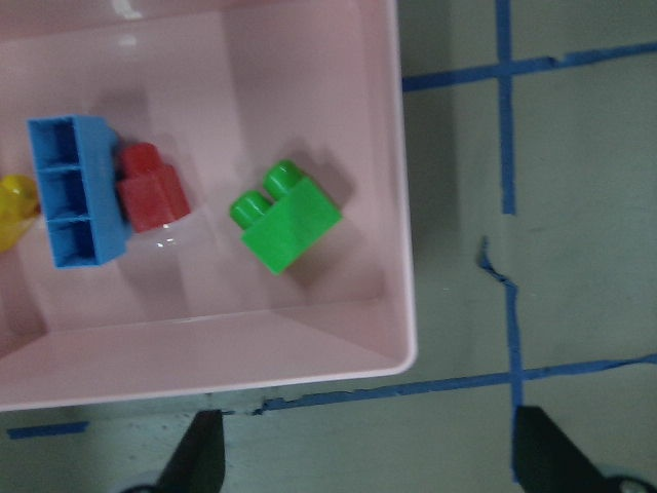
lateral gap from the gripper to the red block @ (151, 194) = Left 13 centimeters.
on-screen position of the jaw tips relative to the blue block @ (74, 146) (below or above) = Below.
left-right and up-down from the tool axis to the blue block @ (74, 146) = Left 18 centimeters, up 11 centimeters.
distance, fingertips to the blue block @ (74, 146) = 27 centimeters.
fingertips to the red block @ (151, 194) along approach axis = 17 centimeters.
